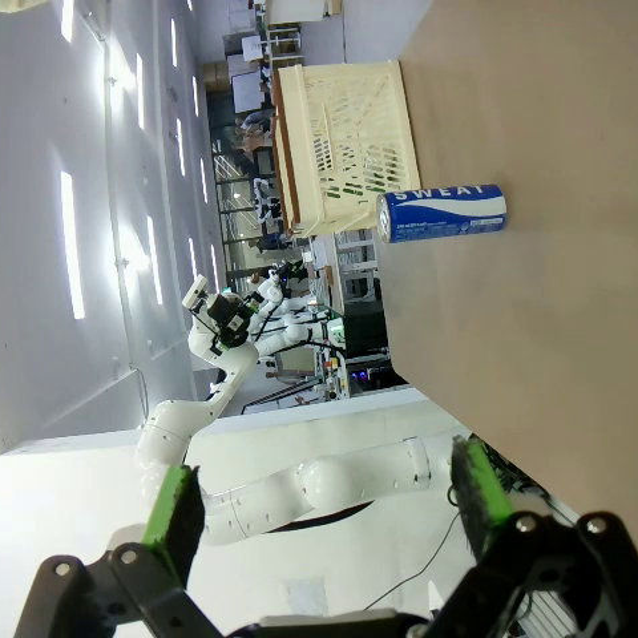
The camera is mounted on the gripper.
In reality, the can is 4.8 cm wide.
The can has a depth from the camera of 45.7 cm.
